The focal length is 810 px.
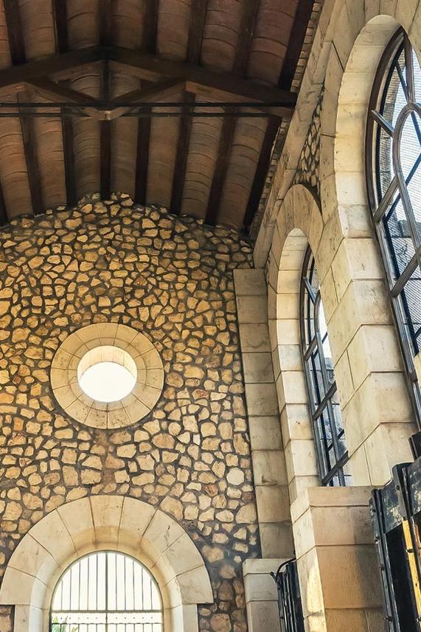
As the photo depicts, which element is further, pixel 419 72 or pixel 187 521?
pixel 187 521

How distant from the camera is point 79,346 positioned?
25.9 ft

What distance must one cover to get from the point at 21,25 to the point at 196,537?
15.1ft

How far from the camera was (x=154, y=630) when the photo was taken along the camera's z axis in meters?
7.62

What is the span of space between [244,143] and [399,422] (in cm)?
337

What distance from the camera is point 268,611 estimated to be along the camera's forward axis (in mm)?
6960

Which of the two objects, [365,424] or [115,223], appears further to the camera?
[115,223]

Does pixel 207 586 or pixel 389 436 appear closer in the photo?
pixel 389 436

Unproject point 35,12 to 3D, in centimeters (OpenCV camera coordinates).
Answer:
(-142, -247, 624)

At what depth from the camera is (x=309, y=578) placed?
4892 millimetres

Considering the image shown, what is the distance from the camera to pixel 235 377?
26.2 feet

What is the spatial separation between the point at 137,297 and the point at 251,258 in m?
1.27

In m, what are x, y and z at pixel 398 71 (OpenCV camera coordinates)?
(1.15, -1.52, 5.06)

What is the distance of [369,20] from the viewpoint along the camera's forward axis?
15.9 ft

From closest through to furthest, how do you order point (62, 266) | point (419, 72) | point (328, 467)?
point (419, 72) → point (328, 467) → point (62, 266)

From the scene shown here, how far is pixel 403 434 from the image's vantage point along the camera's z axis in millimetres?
5117

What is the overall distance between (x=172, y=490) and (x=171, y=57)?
3799 millimetres

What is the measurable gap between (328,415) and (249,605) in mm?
1645

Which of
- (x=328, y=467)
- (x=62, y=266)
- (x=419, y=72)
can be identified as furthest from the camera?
(x=62, y=266)

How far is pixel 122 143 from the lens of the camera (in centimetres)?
797

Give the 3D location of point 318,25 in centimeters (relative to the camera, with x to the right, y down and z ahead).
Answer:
(77, -208, 573)

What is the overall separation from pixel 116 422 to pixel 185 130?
2.79 meters

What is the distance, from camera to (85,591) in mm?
7653
